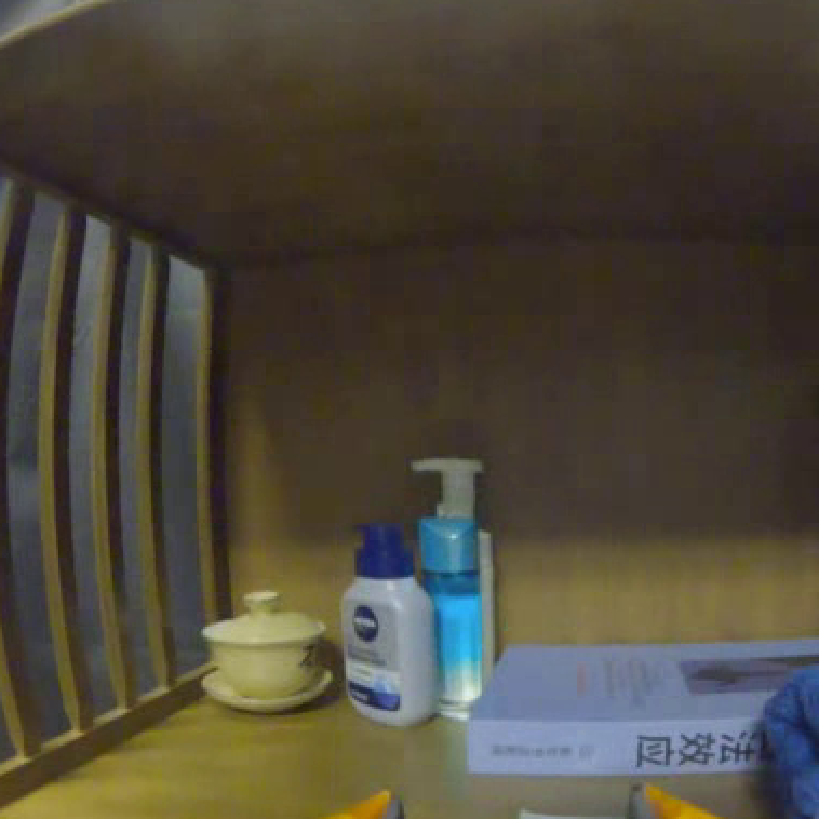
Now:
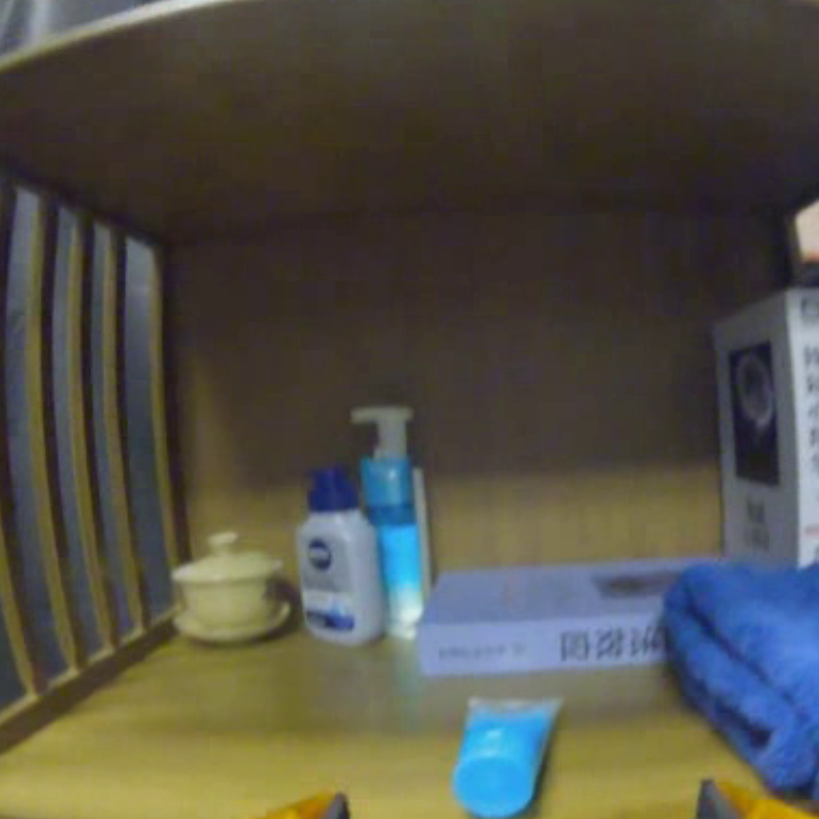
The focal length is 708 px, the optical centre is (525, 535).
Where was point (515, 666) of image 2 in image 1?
[581, 769]
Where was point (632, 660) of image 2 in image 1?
[720, 769]
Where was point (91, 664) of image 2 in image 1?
[99, 725]
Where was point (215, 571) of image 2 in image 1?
[249, 632]
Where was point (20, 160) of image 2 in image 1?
[38, 159]
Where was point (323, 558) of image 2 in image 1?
[369, 628]
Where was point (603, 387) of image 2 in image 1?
[702, 442]
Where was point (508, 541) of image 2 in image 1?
[584, 617]
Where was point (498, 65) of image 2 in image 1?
[580, 51]
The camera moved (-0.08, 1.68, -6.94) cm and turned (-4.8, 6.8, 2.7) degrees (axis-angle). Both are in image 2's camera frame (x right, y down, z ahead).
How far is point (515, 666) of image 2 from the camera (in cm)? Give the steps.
Same point in image 1: (581, 769)
Lens distortion: too large to triangulate
Estimated depth ≈ 41.6 cm
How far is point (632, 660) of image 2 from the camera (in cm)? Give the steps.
Same point in image 1: (720, 769)
Lens distortion: too large to triangulate
Estimated depth ≈ 41.6 cm
